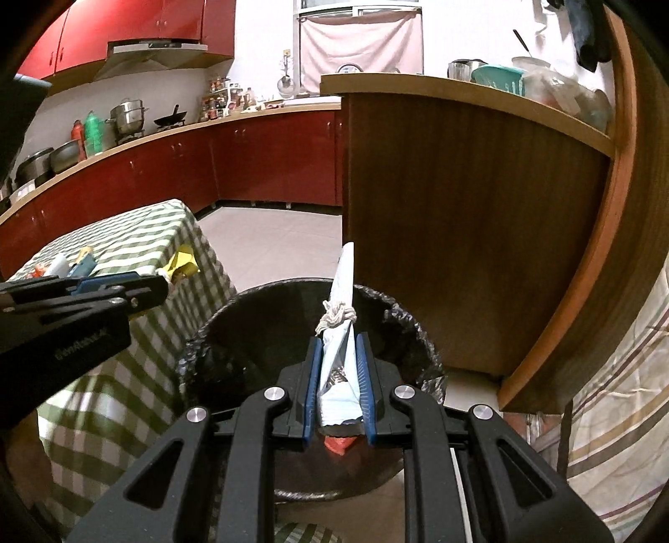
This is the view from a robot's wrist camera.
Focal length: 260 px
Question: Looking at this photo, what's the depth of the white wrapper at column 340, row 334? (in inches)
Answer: The depth is 4.7 in.

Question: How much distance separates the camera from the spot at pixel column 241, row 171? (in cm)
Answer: It's about 175.9 cm away.

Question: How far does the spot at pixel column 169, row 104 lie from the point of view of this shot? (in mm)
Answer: I'd say 1479 mm.

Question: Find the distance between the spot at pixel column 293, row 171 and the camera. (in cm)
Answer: Maybe 166.1 cm.

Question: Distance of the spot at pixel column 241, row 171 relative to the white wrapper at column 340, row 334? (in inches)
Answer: The distance is about 79.1 in.

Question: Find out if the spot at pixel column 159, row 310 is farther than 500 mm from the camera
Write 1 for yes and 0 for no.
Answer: 0

